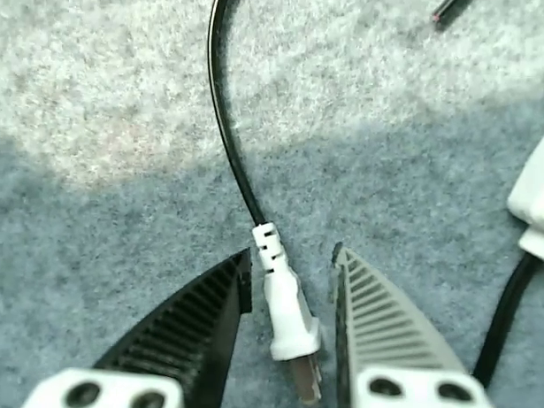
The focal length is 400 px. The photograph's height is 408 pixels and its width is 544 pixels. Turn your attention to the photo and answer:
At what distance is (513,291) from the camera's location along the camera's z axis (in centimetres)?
11.9

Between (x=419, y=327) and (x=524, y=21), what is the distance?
0.094 metres

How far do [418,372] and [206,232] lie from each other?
0.076 metres

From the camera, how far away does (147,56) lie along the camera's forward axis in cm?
12.6

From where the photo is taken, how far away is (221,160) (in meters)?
0.126

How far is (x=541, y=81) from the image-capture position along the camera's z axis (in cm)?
11.7

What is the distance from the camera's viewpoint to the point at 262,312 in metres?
0.130

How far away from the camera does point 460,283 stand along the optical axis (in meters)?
0.123

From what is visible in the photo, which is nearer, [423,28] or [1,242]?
[423,28]

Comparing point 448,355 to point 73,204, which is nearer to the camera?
point 448,355

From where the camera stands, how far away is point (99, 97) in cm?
12.9

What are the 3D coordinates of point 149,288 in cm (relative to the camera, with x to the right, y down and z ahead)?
(-4.1, 2.8, 13.4)

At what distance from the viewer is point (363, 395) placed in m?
0.071

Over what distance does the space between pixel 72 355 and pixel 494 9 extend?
0.174 m

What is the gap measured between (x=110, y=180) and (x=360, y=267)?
8.4cm

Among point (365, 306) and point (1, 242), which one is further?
point (1, 242)

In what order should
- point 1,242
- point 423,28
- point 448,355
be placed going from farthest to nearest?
point 1,242, point 423,28, point 448,355

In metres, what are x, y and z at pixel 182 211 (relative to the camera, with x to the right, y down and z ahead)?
(-0.029, 0.002, 0.129)

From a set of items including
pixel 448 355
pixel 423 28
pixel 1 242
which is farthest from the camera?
pixel 1 242

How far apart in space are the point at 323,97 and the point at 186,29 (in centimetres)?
4.7

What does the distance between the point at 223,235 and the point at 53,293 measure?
64mm

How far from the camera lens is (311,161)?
123 millimetres

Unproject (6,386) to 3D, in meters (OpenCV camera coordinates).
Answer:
(-0.097, 0.067, 0.145)
